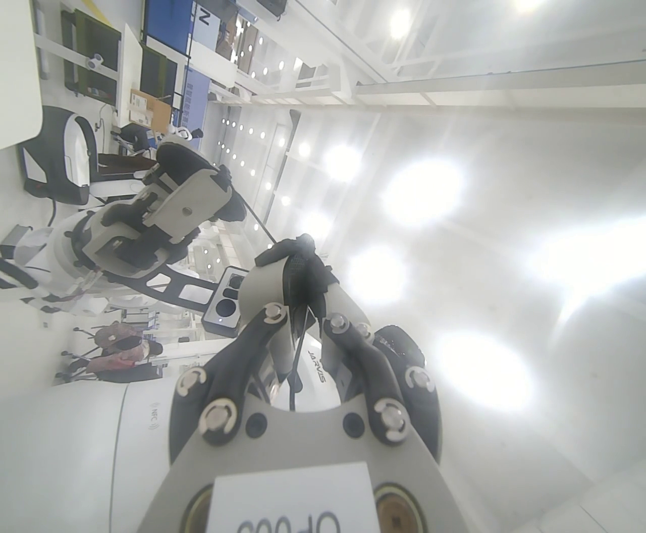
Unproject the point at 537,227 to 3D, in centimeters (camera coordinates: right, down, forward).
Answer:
(264.2, -43.1, 262.1)

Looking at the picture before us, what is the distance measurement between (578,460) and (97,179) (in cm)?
561.7

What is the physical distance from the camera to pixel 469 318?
317.3 cm

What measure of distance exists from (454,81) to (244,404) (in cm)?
447.7

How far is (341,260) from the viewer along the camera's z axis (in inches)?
187.92

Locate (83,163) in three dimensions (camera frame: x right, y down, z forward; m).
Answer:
(-1.762, -0.788, 1.746)

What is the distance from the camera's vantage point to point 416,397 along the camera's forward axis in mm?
71

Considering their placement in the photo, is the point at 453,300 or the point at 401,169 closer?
the point at 453,300

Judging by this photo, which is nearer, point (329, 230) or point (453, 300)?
point (453, 300)

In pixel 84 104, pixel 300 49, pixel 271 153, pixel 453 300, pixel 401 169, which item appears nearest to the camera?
pixel 84 104

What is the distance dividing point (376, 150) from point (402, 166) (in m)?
0.70

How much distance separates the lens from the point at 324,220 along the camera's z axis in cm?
507.2

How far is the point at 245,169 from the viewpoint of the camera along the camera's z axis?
682.3 centimetres

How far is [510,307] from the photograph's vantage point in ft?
9.25

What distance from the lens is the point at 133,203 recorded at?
0.451 ft

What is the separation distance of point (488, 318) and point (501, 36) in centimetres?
361.7

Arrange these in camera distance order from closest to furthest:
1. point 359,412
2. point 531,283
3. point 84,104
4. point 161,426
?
1. point 359,412
2. point 161,426
3. point 84,104
4. point 531,283

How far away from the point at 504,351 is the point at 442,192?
2.34 metres

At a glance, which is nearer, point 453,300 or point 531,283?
point 531,283

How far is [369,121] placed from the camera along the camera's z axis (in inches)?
173.59

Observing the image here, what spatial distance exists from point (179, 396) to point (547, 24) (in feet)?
14.88

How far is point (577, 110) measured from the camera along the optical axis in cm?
236.8

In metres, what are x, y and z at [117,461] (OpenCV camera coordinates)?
(-0.245, 0.249, 0.286)
